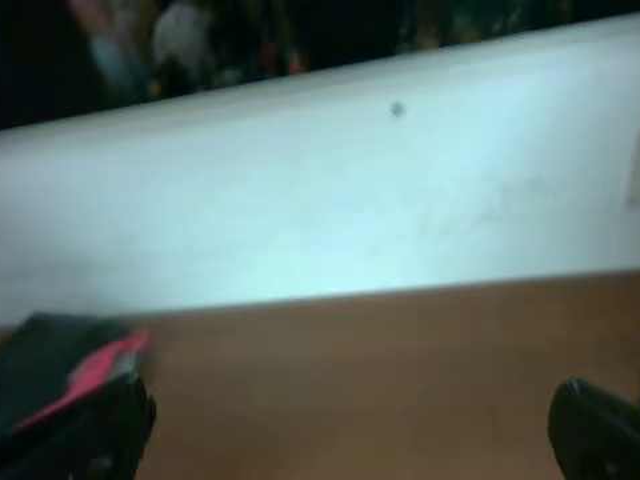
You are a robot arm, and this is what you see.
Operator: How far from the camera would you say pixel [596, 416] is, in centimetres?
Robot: It's about 7.5 cm away.
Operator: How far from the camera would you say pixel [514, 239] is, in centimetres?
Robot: It's about 70.6 cm away.
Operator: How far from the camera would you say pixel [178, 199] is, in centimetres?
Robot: It's about 75.6 cm away.
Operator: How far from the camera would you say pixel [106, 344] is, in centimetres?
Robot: It's about 75.5 cm away.
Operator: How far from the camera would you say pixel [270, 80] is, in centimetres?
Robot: It's about 65.7 cm away.
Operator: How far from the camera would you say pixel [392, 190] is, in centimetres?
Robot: It's about 69.0 cm away.
